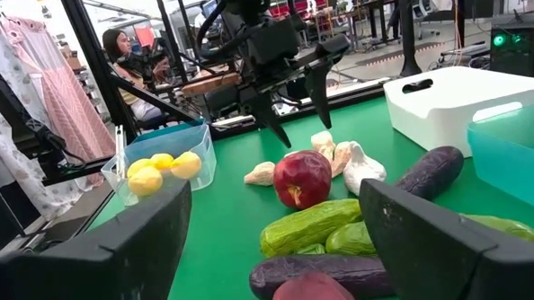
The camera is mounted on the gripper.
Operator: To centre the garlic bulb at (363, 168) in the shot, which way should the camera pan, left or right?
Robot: Right.
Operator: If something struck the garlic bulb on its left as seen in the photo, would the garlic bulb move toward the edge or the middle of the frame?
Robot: The edge.
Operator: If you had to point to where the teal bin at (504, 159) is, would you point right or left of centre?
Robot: Right.
